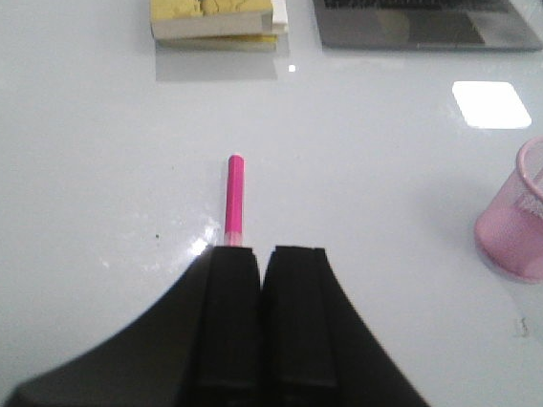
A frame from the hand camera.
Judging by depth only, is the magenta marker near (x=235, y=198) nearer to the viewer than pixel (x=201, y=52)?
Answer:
yes
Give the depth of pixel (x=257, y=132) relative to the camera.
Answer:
51.0 centimeters
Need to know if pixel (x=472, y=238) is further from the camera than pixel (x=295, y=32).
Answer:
no
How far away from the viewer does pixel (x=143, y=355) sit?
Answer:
7.3 centimeters
